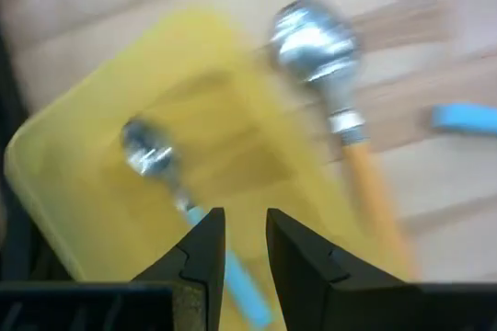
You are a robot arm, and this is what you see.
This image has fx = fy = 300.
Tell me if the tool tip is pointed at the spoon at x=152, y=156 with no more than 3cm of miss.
no

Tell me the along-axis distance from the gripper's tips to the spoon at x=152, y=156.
87mm from the fingertips.

